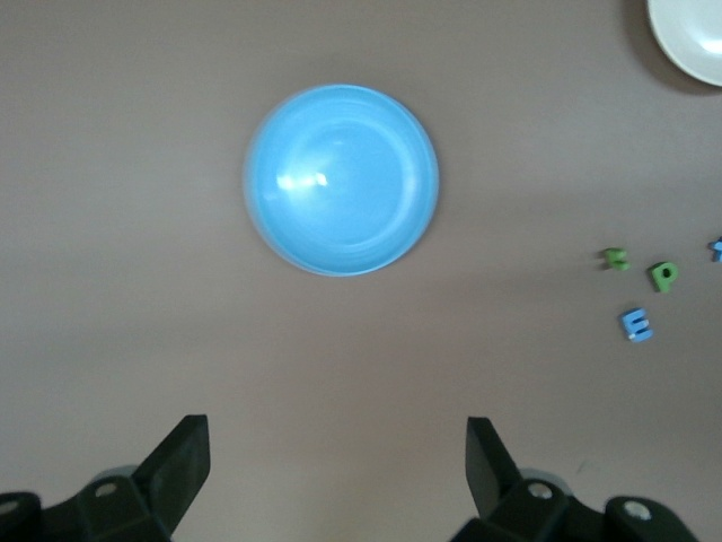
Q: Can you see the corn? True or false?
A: false
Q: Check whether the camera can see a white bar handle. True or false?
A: false
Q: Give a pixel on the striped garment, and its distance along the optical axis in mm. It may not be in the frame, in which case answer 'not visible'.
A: not visible
